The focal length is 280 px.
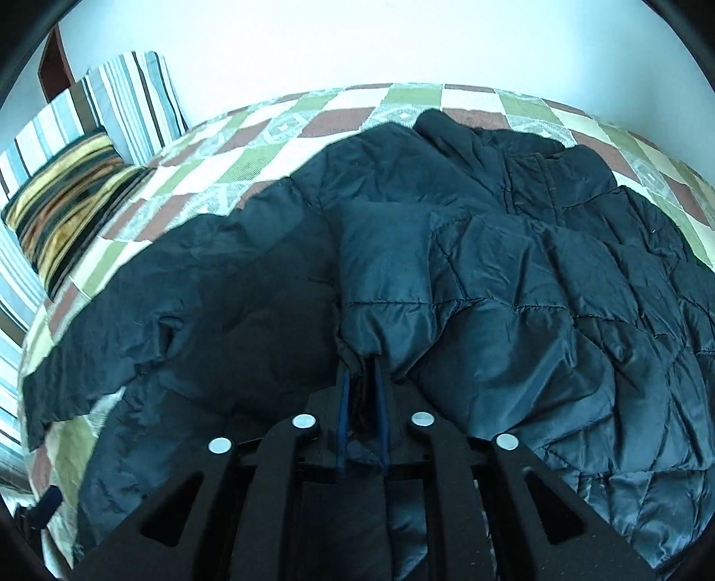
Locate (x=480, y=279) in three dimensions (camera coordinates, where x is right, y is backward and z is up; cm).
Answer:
(6.3, -13.8, 1.1)

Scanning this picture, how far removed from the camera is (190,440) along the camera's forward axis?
107 mm

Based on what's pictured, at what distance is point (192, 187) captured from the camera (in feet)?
1.094

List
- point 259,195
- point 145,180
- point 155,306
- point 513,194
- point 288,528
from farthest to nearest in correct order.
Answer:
point 145,180
point 259,195
point 513,194
point 155,306
point 288,528

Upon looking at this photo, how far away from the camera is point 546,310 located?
12.5 centimetres

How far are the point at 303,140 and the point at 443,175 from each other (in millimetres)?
234

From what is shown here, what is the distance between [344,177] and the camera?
211 mm

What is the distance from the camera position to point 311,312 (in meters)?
0.150

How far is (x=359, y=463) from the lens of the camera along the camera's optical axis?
0.331 feet

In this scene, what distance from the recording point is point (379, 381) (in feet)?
0.331

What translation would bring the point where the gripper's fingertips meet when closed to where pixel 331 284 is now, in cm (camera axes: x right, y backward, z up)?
(-2.0, -3.4, 4.6)

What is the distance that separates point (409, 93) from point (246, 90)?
521mm

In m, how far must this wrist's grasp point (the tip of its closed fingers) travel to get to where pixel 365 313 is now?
0.030

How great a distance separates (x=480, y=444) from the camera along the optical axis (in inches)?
2.70

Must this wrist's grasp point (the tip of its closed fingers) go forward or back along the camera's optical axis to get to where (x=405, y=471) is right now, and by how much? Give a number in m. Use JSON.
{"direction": "back", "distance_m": 0.066}

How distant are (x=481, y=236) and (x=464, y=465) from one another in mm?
136

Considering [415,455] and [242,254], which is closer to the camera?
[415,455]

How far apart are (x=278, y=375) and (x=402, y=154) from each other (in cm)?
19.2

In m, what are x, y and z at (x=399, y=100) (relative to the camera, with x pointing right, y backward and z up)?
(0.060, -0.362, 0.328)

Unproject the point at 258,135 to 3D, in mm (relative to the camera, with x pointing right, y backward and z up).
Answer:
(-180, -389, 284)

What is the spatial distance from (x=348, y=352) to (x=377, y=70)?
0.624 m

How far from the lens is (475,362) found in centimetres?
11.4

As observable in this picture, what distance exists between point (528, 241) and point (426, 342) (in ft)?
0.324

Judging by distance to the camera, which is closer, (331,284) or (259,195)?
(331,284)

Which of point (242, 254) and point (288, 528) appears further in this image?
point (242, 254)

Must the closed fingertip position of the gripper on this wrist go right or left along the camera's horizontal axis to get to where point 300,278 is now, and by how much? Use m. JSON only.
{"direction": "left", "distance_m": 0.040}

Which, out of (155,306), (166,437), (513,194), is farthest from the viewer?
(513,194)
